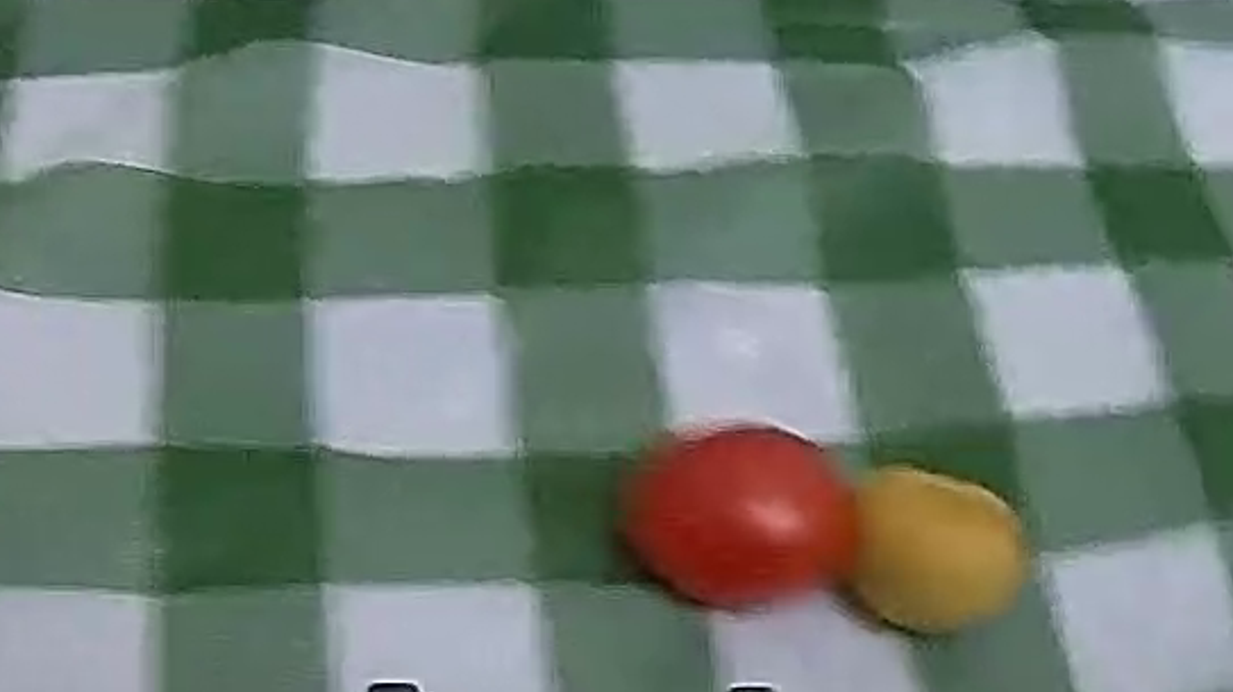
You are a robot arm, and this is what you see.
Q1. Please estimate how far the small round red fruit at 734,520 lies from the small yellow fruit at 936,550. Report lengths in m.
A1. Approximately 0.034 m.

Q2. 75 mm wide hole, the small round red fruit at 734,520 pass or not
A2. yes

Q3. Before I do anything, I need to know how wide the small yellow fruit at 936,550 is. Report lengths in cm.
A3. Something like 2.8 cm.

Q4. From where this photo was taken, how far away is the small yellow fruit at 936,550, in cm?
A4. 26.5 cm.

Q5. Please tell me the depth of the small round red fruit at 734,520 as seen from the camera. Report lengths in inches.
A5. Maybe 10.3 in.

